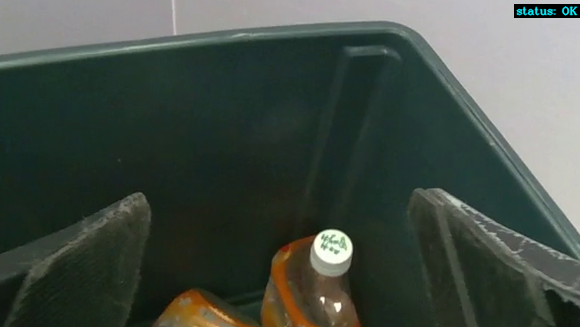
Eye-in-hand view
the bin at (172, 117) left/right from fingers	82 mm left
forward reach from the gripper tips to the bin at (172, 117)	120 mm
